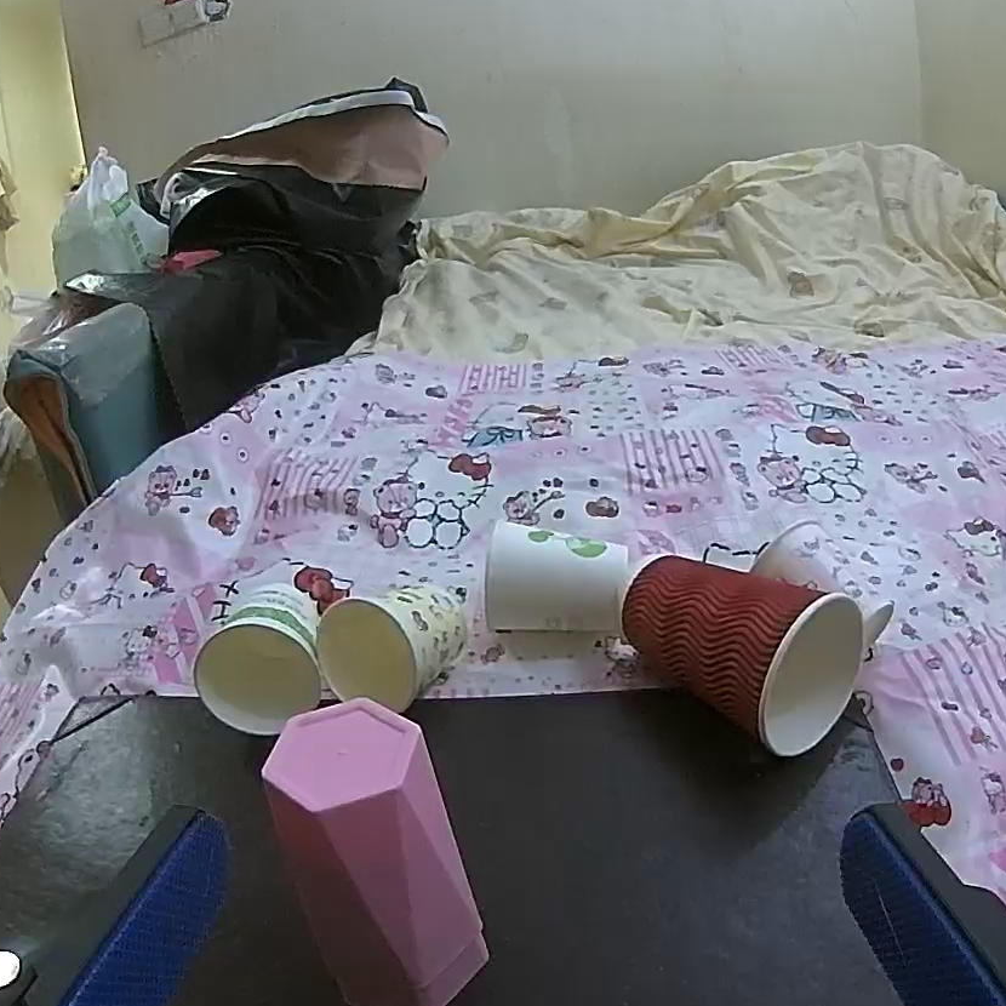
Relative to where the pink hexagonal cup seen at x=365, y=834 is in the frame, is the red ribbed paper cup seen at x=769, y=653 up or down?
up
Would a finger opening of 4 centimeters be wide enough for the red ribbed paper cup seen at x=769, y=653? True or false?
false
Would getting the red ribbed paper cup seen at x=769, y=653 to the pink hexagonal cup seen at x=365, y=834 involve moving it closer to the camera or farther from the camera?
closer
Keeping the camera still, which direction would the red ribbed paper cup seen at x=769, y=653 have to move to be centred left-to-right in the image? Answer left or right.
left
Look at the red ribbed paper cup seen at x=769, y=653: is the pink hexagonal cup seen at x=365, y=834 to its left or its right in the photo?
left
